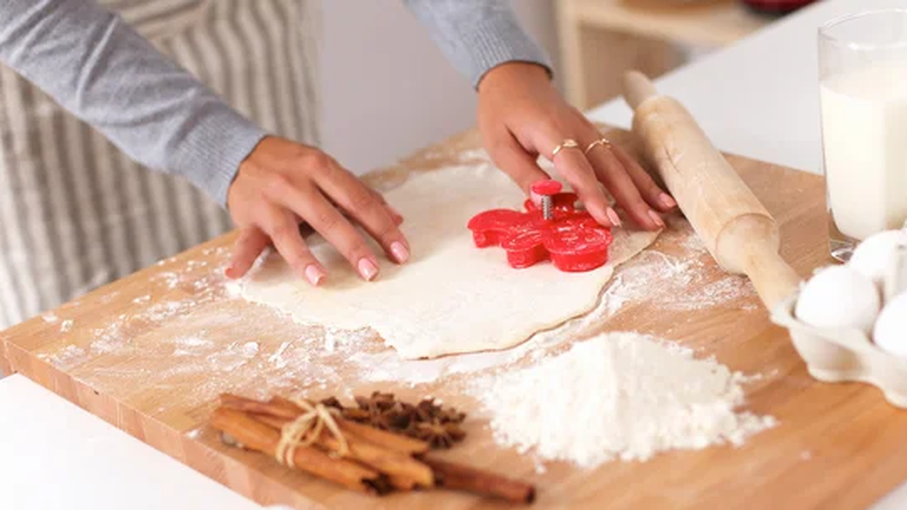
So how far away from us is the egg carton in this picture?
approximately 41.7 inches
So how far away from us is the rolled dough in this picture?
approximately 50.6 inches
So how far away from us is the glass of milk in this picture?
approximately 45.2 inches
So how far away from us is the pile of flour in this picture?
approximately 41.3 inches
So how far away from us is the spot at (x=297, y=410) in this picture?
approximately 42.8 inches
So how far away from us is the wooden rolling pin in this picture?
approximately 48.9 inches
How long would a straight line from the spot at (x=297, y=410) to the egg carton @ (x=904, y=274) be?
approximately 14.0 inches
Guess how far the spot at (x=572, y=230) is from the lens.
approximately 50.8 inches
